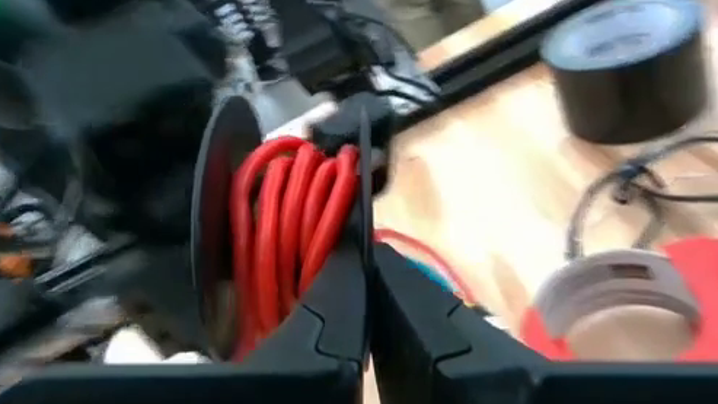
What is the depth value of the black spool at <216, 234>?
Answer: 102 mm
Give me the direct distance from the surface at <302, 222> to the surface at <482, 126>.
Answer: 418 mm
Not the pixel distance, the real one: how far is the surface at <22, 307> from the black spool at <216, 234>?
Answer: 88 mm
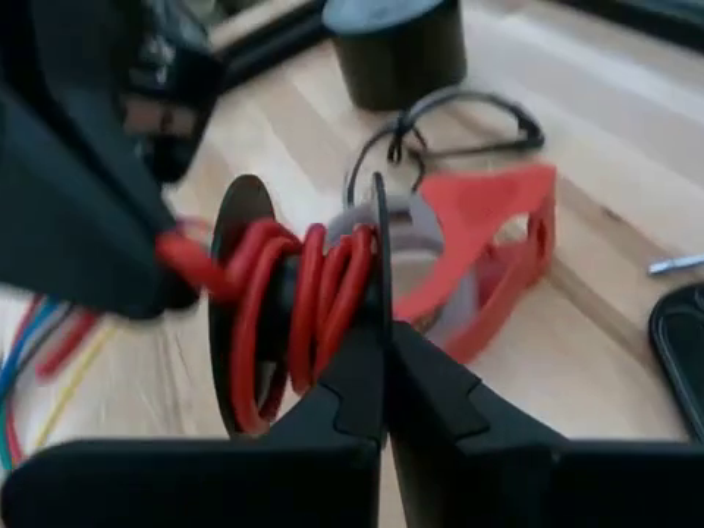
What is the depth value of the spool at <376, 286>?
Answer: 106 mm
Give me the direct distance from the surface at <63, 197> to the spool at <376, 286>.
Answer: 63 mm
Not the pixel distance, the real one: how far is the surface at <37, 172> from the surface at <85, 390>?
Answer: 271 mm
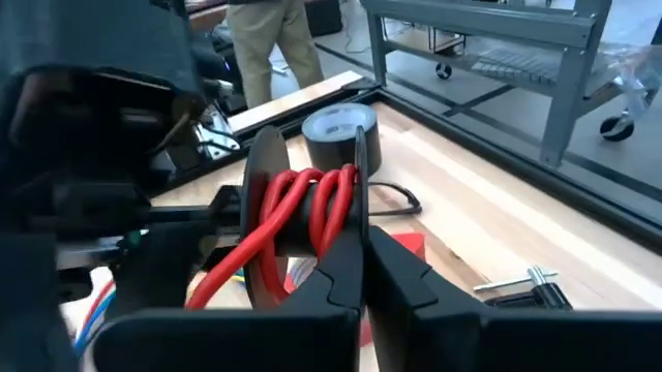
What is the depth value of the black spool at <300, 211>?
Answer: 116 mm
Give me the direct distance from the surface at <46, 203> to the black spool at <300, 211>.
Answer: 82 mm
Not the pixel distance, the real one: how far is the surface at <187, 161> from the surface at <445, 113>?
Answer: 1727 mm
